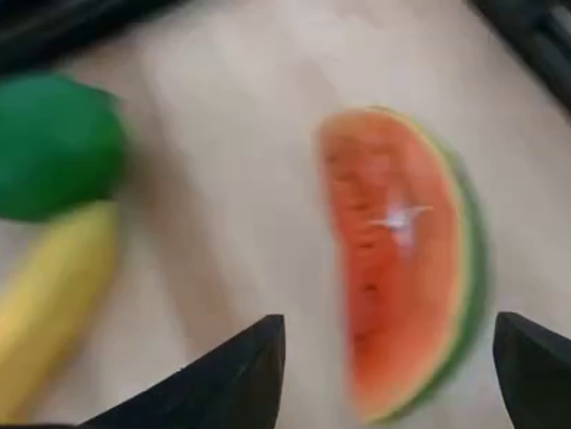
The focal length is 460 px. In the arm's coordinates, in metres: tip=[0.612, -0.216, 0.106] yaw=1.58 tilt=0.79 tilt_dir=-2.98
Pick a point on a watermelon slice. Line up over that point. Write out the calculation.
Watermelon slice: pixel (404, 206)
Spot straight below the gripper: (403, 379)
Error right in the image ≈ 0.004 m
Error up in the image ≈ 0.071 m
Image right, in the arm's axes = (cos(yaw), sin(yaw)) = (cos(1.58), sin(1.58)) = (-0.009, 1.000)
Image up, in the arm's axes = (-sin(yaw), cos(yaw)) = (-1.000, -0.009)
Move = error right · image right + error up · image up = 0.004 · (-0.009, 1.000) + 0.071 · (-1.000, -0.009) = (-0.071, 0.003) m
Goal = tip + move = (0.612, -0.216) + (-0.071, 0.003) = (0.541, -0.213) m
Length of the move = √((-0.071)² + 0.003²) = 0.071 m
Lined up to begin with (within 0.02 m)? 0.071 ≥ 0.02, so no
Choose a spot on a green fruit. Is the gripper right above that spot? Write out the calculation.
Green fruit: pixel (35, 146)
Spot straight below the gripper: (403, 379)
Error right in the image ≈ -0.161 m
Error up in the image ≈ 0.101 m
Image right, in the arm's axes = (cos(yaw), sin(yaw)) = (cos(1.58), sin(1.58)) = (-0.009, 1.000)
Image up, in the arm's axes = (-sin(yaw), cos(yaw)) = (-1.000, -0.009)
Move = error right · image right + error up · image up = -0.161 · (-0.009, 1.000) + 0.101 · (-1.000, -0.009) = (-0.100, -0.162) m
Goal = tip + move = (0.612, -0.216) + (-0.100, -0.162) = (0.512, -0.378) m
Length of the move = √((-0.100)² + (-0.162)²) = 0.190 m
Lined up (within 0.02 m)? 0.190 ≥ 0.02, so no
